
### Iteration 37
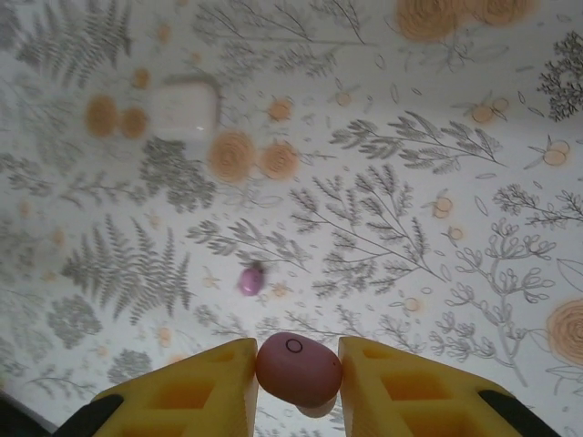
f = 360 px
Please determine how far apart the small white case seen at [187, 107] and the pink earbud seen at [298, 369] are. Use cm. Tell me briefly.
Estimated: 23.8 centimetres.

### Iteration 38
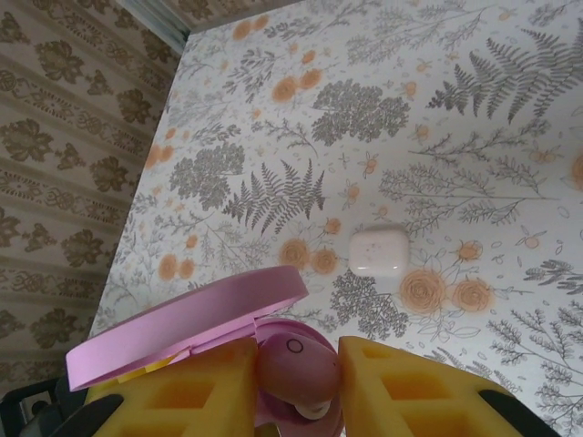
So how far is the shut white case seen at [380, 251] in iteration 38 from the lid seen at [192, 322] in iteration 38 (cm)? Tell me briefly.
About 28.5 centimetres.
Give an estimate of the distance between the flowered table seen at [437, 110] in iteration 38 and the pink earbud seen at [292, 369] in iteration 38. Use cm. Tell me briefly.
Around 35.4 centimetres.
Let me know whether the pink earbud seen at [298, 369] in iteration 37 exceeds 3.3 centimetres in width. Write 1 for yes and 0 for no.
0
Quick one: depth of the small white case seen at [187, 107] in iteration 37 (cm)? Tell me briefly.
Around 27.2 centimetres.
